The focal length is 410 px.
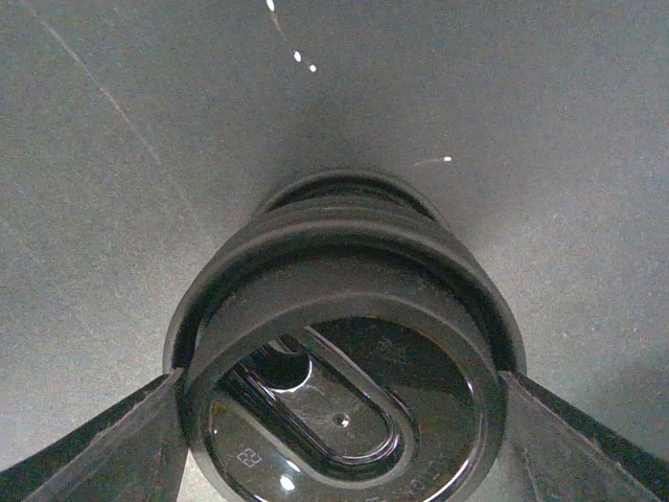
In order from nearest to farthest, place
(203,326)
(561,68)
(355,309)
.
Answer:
(355,309), (203,326), (561,68)

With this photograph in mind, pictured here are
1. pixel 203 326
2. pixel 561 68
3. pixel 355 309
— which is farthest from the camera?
pixel 561 68

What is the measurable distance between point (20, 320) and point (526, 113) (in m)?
0.226

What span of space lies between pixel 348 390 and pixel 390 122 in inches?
3.95

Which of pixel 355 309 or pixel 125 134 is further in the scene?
pixel 125 134

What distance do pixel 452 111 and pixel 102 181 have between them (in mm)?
139

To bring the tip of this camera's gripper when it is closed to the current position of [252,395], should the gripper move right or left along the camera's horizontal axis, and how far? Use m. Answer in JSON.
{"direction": "left", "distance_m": 0.021}

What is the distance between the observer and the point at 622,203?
0.508 feet

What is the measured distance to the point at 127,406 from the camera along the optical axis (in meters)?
0.075

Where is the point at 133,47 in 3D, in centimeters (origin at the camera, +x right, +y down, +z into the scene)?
(-7.4, -7.7, 15.3)

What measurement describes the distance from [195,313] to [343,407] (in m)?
0.043

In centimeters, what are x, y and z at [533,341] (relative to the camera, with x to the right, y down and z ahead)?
(8.4, 3.7, 16.8)

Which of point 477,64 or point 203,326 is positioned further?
point 477,64

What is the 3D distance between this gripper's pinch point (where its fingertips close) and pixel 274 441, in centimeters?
2.1

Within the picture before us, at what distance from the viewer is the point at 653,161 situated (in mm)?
151

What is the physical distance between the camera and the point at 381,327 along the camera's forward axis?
0.293 ft

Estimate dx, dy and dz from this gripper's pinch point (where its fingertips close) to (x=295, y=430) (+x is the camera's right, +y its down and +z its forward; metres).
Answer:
(-0.011, 0.011, 0.005)

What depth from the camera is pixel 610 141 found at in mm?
150

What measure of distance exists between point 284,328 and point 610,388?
0.161 meters

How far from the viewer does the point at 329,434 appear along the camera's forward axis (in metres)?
0.103

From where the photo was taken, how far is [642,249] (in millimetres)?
158

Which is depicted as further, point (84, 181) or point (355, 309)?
point (84, 181)

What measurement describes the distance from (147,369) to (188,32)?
5.49 inches

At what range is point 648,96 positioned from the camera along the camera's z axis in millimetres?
147

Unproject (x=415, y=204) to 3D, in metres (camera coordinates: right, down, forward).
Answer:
(0.033, -0.019, 0.159)

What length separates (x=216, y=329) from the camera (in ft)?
0.298

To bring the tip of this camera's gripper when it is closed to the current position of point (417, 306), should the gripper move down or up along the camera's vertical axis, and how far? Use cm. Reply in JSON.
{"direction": "up", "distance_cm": 2.2}
